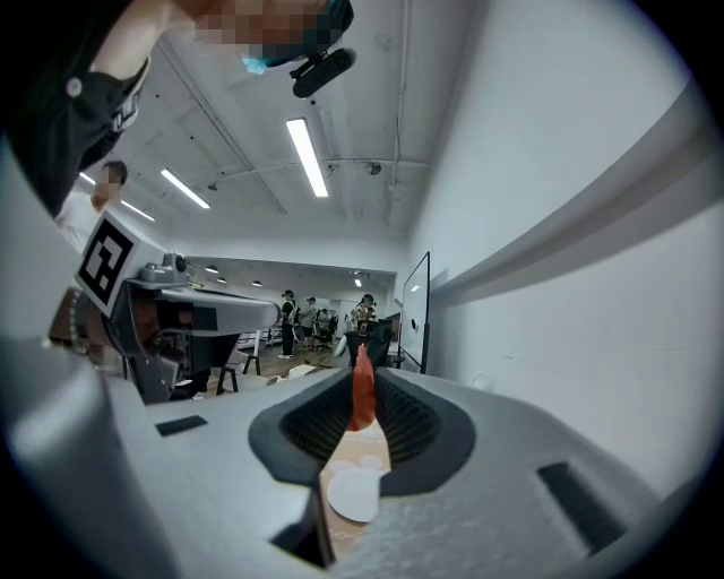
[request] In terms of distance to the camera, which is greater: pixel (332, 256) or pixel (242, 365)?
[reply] pixel (332, 256)
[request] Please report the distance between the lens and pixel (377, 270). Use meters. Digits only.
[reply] 3.42
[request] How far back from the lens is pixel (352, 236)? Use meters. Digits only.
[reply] 3.58
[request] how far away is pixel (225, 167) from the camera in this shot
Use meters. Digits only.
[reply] 2.54
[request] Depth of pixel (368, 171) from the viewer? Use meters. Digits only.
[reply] 1.84
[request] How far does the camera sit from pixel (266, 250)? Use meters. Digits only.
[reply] 3.72
